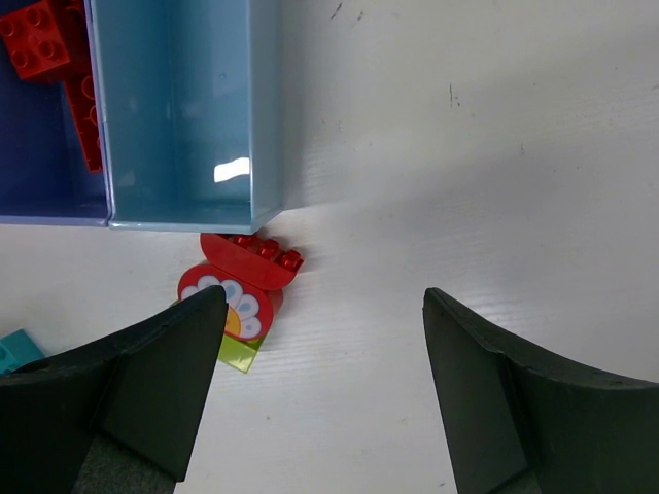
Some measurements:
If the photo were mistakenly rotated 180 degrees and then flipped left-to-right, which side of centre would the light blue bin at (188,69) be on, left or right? left
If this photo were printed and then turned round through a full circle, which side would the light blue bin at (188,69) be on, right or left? left
